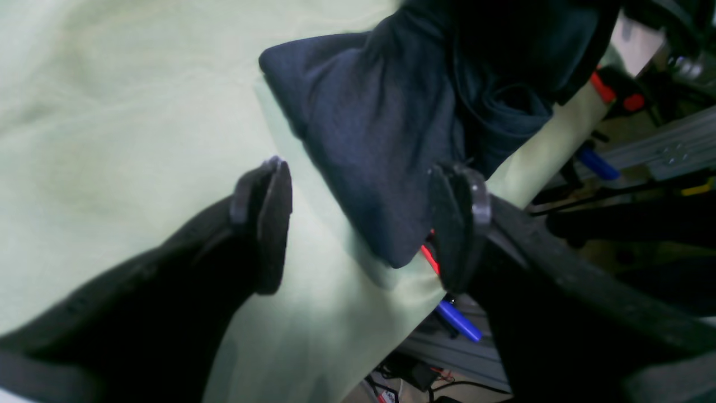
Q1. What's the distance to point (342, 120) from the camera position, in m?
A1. Maybe 0.201 meters.

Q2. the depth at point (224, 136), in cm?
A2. About 18.2 centimeters.

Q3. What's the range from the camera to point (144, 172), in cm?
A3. 16.1 centimeters or so.

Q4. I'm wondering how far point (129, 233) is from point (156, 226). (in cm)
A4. Just about 1.2 centimeters.

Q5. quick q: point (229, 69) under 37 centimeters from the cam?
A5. yes

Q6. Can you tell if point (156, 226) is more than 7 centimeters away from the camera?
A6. yes

